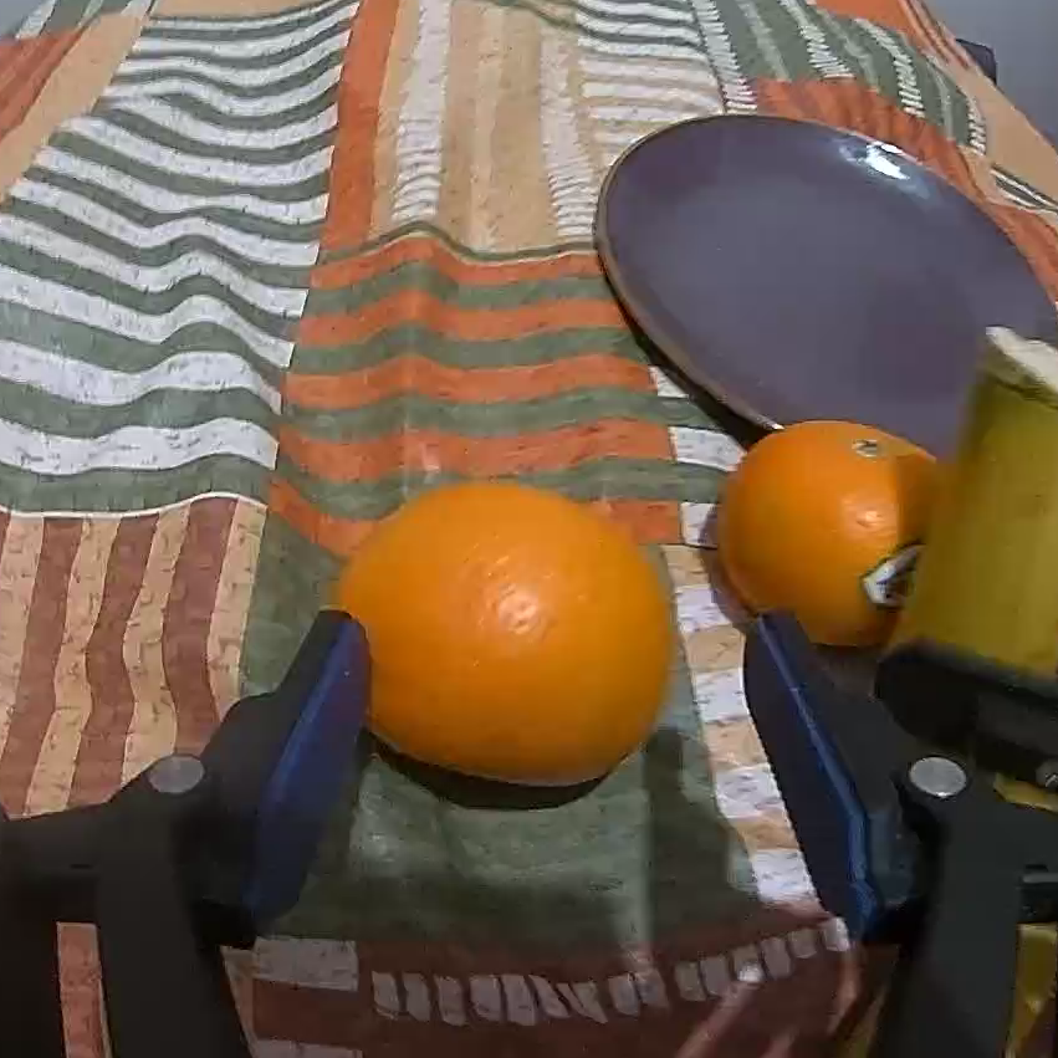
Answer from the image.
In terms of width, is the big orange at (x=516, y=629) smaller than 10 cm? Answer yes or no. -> Yes
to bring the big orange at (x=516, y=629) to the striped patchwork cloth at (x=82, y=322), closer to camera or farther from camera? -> Farther
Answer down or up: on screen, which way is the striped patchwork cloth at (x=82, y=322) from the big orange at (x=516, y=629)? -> Up
